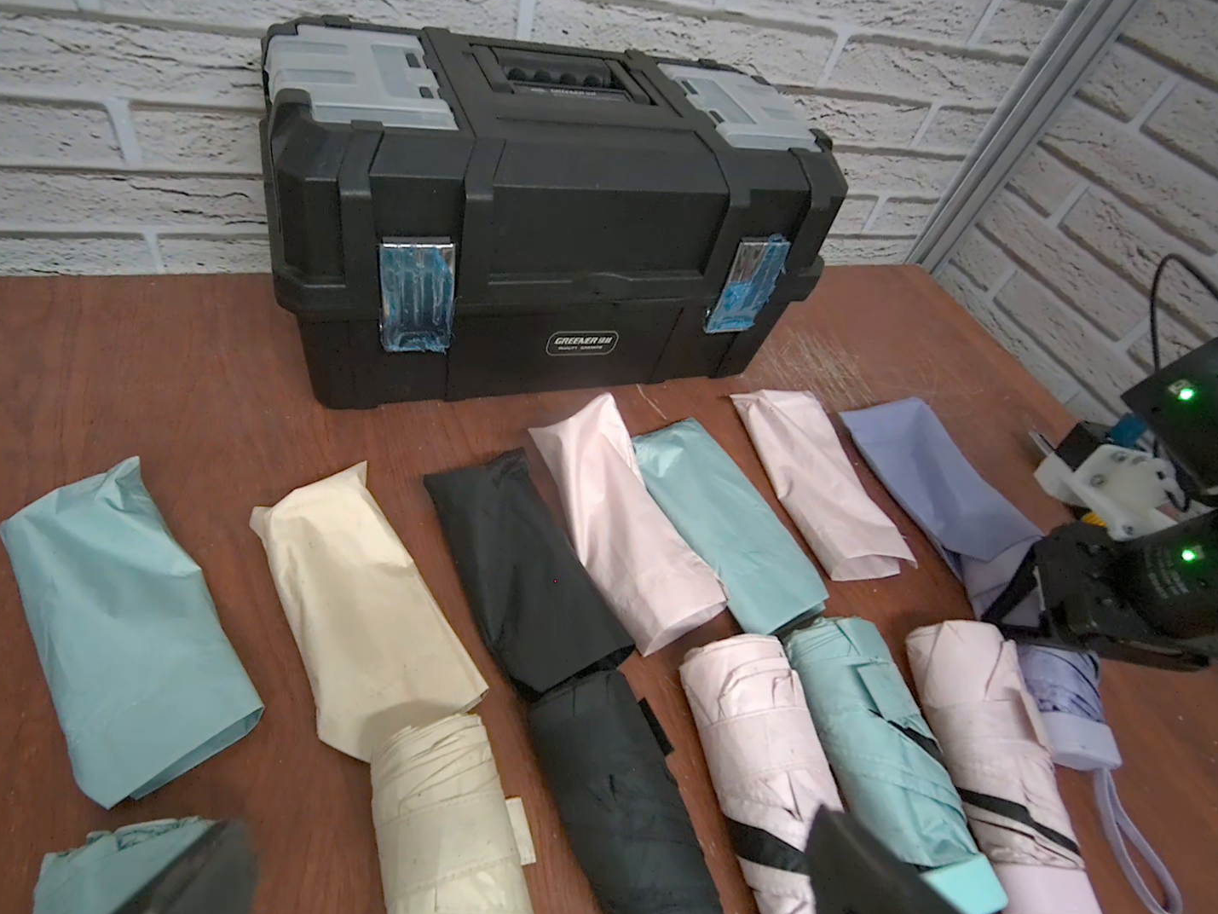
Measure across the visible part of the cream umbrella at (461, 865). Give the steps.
True size ≈ 6.1 cm
Edges: (381, 879), (520, 856)
Size in pixels = sqrt((520 - 381)^2 + (879 - 856)^2) = 141 px
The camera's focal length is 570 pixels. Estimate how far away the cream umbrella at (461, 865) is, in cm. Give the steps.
Distance = focal length * true size / size in pixels = 570 * 6.1 / 141 = 24.7 cm
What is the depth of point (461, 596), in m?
0.371
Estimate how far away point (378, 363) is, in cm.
41.5
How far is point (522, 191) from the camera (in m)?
0.348
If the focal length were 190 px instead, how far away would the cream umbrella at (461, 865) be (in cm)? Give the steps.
Distance = focal length * true size / size in pixels = 190 * 6.1 / 141 = 8.2 cm
